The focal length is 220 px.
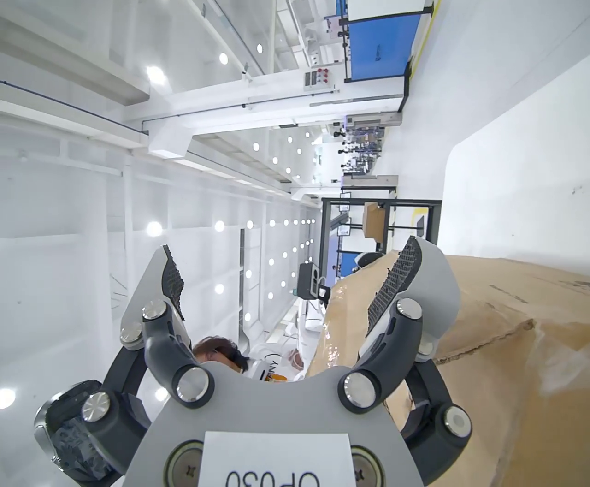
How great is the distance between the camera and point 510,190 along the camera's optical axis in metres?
0.30

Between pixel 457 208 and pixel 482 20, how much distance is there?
76.95 inches

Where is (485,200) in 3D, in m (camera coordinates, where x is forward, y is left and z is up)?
(0.363, -0.347, 0.059)

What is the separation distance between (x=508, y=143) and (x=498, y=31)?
1733 millimetres

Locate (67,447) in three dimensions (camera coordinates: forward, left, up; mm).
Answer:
(420, 485, -474)

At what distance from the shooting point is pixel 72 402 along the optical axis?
0.48m

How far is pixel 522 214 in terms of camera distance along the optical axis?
0.27m

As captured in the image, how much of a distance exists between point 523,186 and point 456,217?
0.703 ft

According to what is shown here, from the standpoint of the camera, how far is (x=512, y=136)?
0.29 metres

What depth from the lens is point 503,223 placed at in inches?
12.27

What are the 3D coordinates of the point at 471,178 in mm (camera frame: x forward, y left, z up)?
(412, -364, 110)

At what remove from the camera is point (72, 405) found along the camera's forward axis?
1.542 ft

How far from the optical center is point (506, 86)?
3.825 feet

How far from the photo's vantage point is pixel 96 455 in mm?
437

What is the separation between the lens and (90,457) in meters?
0.43
